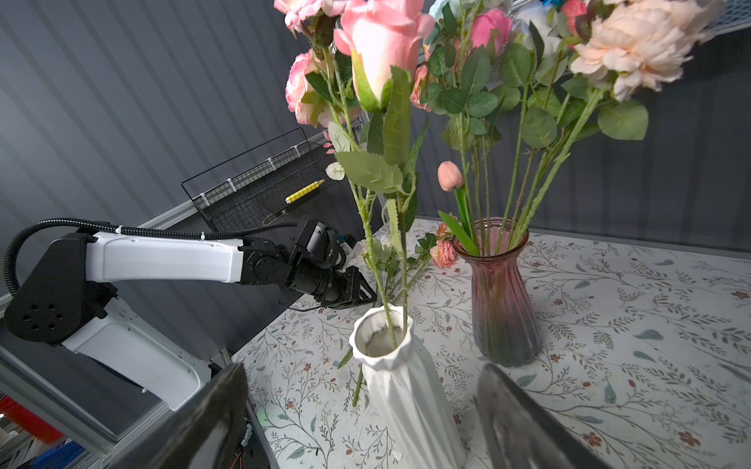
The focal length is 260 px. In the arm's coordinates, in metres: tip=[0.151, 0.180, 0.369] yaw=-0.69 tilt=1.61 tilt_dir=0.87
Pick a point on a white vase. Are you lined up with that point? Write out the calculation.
White vase: pixel (408, 398)
Spot straight below the gripper: below the image
Gap right in the image ≈ -0.014 m
Gap up in the image ≈ 0.109 m
Image right, in the arm's axes = (cos(yaw), sin(yaw)) = (cos(-0.69), sin(-0.69)) = (0.771, -0.637)
Image up, in the arm's axes = (-sin(yaw), cos(yaw)) = (0.637, 0.771)
Move = gap right × image right + gap up × image up = -0.014 × (0.771, -0.637) + 0.109 × (0.637, 0.771) = (0.059, 0.093) m
Target = tip + move = (0.151, 0.180) + (0.059, 0.093) = (0.210, 0.273) m
Distance to move = √(0.059² + 0.093²) = 0.110 m
Lined up (within 0.02 m)? 0.110 ≥ 0.02, so no
